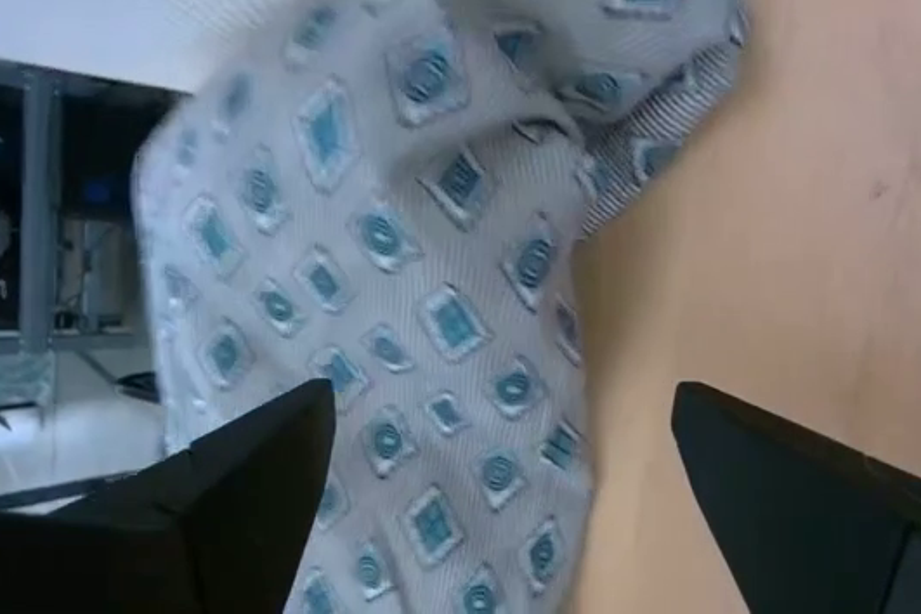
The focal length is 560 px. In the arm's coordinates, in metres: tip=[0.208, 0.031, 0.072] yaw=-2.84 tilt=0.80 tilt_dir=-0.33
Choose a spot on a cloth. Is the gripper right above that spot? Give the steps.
Cloth: pixel (429, 129)
Where the gripper would land: (672, 384)
Error right in the picture: about -0.025 m
Error up in the picture: about 0.065 m
Picture right, in the arm's axes = (cos(yaw), sin(yaw)) = (cos(-2.84), sin(-2.84)) = (-0.955, -0.297)
Picture up, in the arm's axes = (-sin(yaw), cos(yaw)) = (0.297, -0.955)
Move = error right * picture right + error up * picture up = -0.025 * (-0.955, -0.297) + 0.065 * (0.297, -0.955) = (0.043, -0.055) m
Goal = tip + move = (0.208, 0.031) + (0.043, -0.055) = (0.251, -0.024) m
Distance to move = sqrt(0.043^2 + (-0.055)^2) = 0.070 m
Lined up (within 0.02 m)? 0.070 >= 0.02, so no
